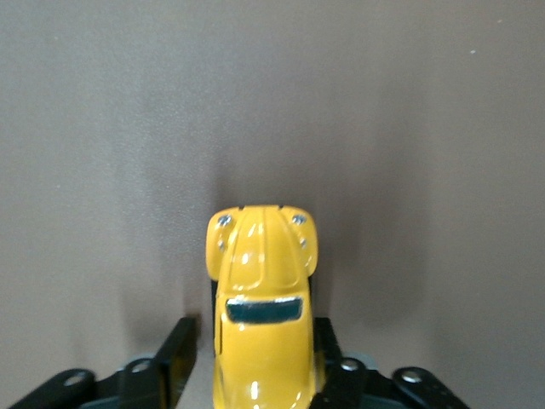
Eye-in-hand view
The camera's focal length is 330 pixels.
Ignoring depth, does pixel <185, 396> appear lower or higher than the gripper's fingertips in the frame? Lower.
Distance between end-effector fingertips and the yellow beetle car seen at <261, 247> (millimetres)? About 69mm.
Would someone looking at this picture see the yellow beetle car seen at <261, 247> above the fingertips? Yes.
